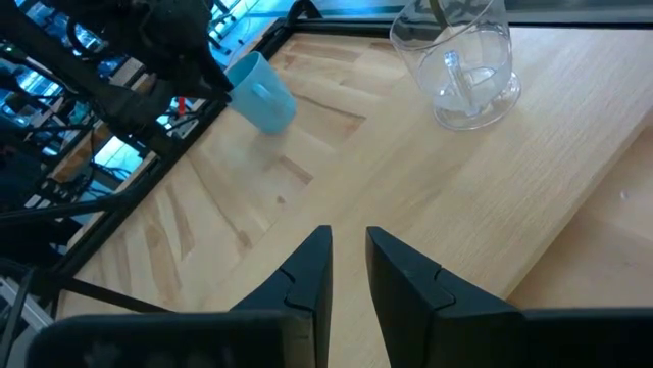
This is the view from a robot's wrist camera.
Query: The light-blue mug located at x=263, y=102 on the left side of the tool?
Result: yes
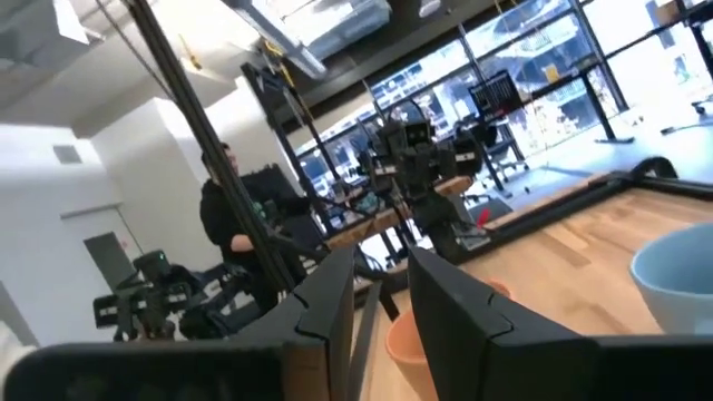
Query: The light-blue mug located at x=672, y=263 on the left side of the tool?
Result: no
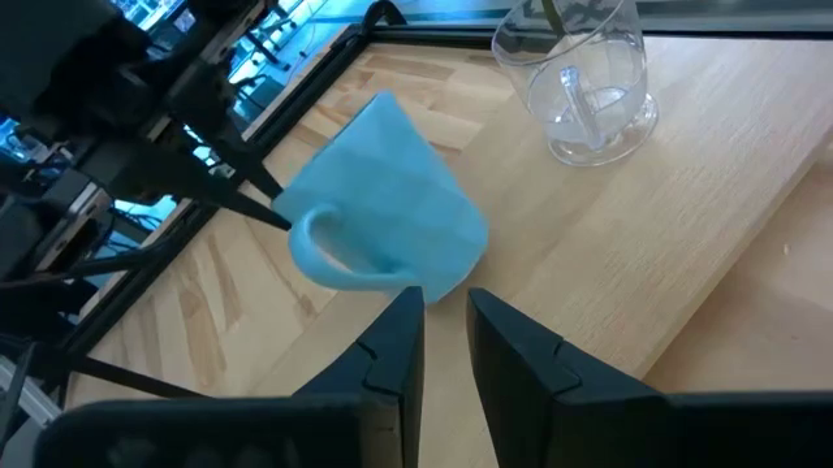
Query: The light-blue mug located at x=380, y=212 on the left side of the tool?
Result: yes
